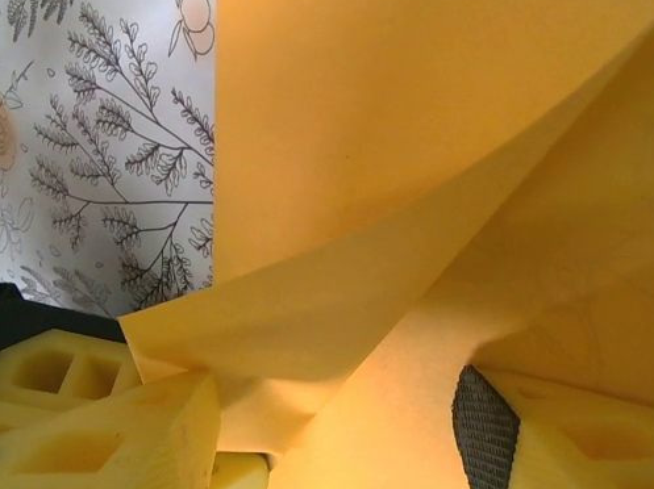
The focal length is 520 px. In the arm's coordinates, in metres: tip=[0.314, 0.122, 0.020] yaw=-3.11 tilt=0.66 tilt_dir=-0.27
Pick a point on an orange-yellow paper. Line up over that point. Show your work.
Orange-yellow paper: pixel (424, 32)
Where the gripper would land: (356, 382)
Offset right in the picture ≈ 0.011 m
Offset up in the picture ≈ 0.062 m
Picture right, in the arm's axes = (cos(yaw), sin(yaw)) = (cos(-3.11), sin(-3.11)) = (-1.000, -0.032)
Picture up, in the arm's axes = (-sin(yaw), cos(yaw)) = (0.032, -1.000)
Move = offset right · picture right + offset up · picture up = 0.011 · (-1.000, -0.032) + 0.062 · (0.032, -1.000) = (-0.009, -0.062) m
New position = tip + move = (0.314, 0.122) + (-0.009, -0.062) = (0.305, 0.060) m
Distance to move = √((-0.009)² + (-0.062)²) = 0.063 m
Lined up to begin with (within 0.02 m)? 0.063 ≥ 0.02, so no
